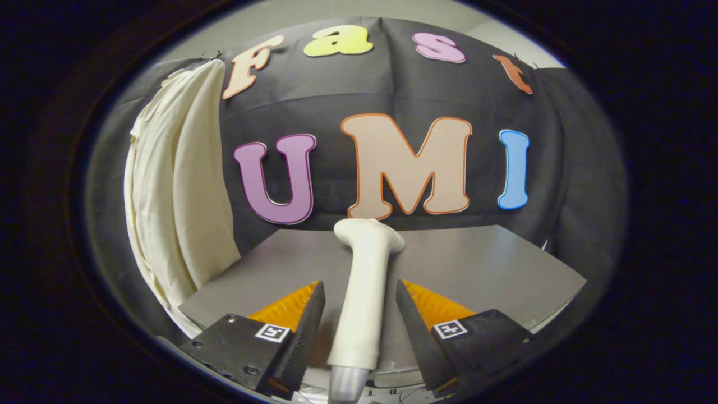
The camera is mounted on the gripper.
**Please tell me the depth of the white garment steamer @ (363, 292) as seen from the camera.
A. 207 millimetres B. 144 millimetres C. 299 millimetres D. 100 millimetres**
B. 144 millimetres

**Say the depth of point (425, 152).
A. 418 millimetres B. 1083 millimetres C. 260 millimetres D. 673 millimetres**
A. 418 millimetres

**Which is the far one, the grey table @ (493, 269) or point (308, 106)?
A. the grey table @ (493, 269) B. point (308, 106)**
B. point (308, 106)

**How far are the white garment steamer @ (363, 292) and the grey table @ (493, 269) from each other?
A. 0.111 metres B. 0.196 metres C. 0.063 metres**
B. 0.196 metres

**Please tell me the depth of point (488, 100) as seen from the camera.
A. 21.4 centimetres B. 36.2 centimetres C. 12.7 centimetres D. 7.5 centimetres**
B. 36.2 centimetres

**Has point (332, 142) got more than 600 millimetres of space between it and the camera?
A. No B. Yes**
A. No

